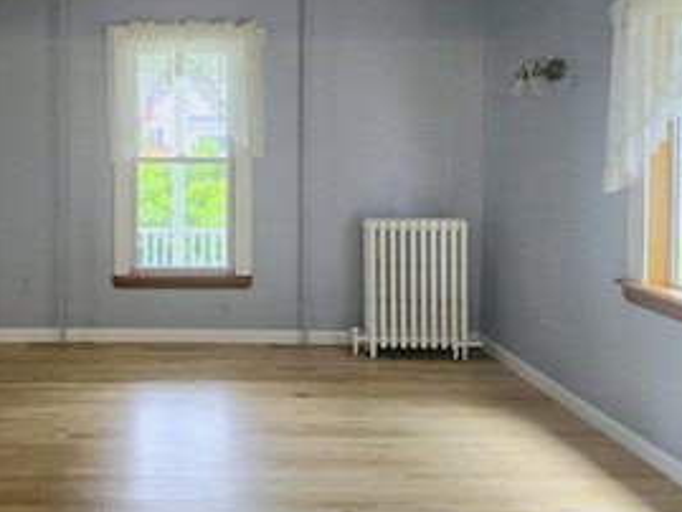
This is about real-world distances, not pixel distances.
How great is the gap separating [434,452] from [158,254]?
7.17 feet

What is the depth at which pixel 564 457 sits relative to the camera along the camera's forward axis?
358 cm

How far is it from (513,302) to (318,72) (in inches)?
74.4

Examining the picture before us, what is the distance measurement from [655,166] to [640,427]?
1167 mm

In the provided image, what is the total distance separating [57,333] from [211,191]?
1442 mm

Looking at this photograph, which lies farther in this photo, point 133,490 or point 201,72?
point 201,72

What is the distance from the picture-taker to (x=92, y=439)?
3.19 metres

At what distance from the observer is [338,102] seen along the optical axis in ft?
15.5

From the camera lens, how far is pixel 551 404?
424cm

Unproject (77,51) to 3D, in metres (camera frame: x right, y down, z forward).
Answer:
(-1.75, -1.36, 4.19)

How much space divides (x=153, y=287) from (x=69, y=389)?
1.03 m

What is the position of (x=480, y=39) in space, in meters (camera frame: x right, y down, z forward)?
(0.88, -1.48, 4.85)

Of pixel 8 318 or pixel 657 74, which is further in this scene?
pixel 8 318

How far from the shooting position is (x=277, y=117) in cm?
464

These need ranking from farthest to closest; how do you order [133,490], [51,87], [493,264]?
[493,264], [51,87], [133,490]

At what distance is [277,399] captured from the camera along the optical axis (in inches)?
154

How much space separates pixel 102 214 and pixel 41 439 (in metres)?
1.75

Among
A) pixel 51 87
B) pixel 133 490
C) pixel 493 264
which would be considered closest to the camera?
pixel 133 490

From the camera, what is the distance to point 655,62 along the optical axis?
322 centimetres

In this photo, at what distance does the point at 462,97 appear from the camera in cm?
491

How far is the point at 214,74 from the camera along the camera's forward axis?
14.4 ft

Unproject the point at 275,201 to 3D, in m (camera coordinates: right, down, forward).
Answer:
(-0.48, -0.38, 4.73)
